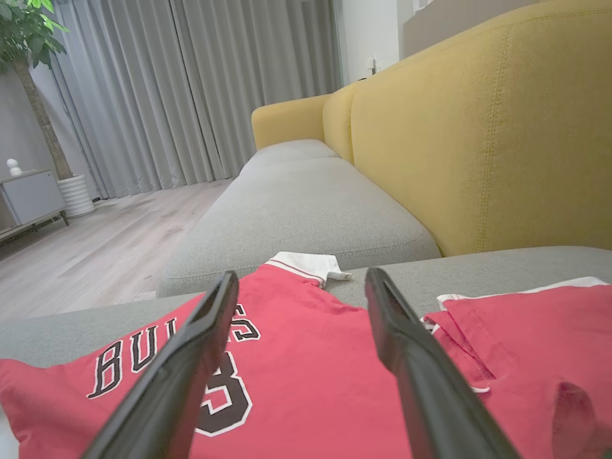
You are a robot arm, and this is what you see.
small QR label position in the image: not visible
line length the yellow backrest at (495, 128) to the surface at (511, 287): 26 cm
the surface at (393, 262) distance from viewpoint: 56 cm
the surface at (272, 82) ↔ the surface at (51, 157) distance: 223 cm
